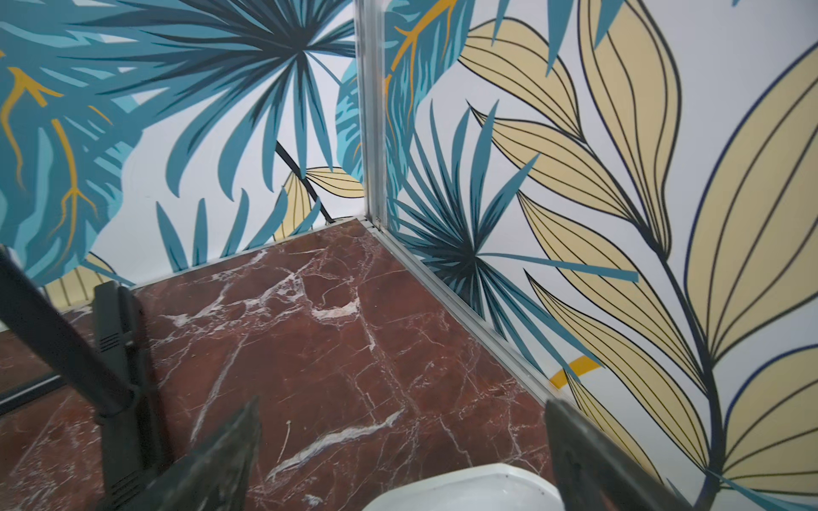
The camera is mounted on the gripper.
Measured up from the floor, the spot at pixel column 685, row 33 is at 0.30 meters.
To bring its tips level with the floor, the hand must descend 0.20 meters.
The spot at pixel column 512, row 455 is 0.00 meters above the floor.
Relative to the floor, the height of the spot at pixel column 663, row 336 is 0.10 meters.
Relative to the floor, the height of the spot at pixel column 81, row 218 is 0.09 meters.
